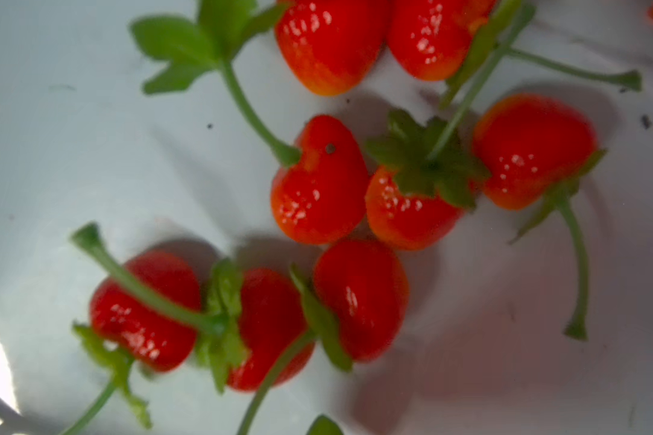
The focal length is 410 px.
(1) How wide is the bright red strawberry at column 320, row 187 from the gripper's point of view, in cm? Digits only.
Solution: 1.8
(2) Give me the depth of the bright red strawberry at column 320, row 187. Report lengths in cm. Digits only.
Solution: 8.7
